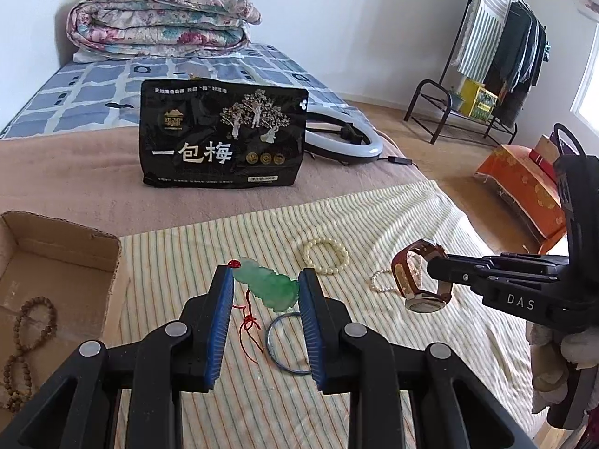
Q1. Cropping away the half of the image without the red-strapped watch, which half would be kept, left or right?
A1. Right.

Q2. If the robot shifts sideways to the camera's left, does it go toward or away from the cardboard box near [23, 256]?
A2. Toward.

